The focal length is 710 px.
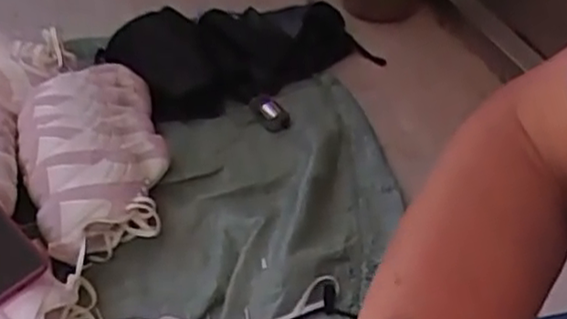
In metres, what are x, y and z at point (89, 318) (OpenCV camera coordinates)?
(-0.247, 0.203, 0.892)

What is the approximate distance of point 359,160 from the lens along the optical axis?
3.579ft

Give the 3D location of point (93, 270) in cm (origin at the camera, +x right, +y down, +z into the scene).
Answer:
(-25.2, 14.7, 92.7)

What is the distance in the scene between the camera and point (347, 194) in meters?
1.04

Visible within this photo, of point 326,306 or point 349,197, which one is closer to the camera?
point 326,306

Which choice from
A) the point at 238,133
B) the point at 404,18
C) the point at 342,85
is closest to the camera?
the point at 238,133

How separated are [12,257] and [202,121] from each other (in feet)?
1.59

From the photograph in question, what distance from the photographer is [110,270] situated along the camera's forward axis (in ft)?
3.09

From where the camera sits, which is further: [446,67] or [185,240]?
[446,67]

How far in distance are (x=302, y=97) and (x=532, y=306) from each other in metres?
0.91

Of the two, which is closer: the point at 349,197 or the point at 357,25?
the point at 349,197

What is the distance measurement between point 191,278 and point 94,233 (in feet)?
0.47

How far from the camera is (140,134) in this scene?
103.7 centimetres

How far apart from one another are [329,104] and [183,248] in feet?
1.24

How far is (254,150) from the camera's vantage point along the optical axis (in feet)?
3.80

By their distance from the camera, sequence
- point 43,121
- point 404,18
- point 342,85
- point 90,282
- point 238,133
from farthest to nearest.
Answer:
point 404,18
point 342,85
point 238,133
point 43,121
point 90,282

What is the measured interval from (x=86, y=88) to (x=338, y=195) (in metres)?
0.41

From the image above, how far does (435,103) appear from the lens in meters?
1.36

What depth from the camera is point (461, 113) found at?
1.38m

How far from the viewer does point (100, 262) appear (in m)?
0.95

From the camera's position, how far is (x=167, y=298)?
3.082 ft

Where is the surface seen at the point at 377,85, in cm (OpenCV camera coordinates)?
(17.4, -13.7, 131.3)

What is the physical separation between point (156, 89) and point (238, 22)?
0.705 feet
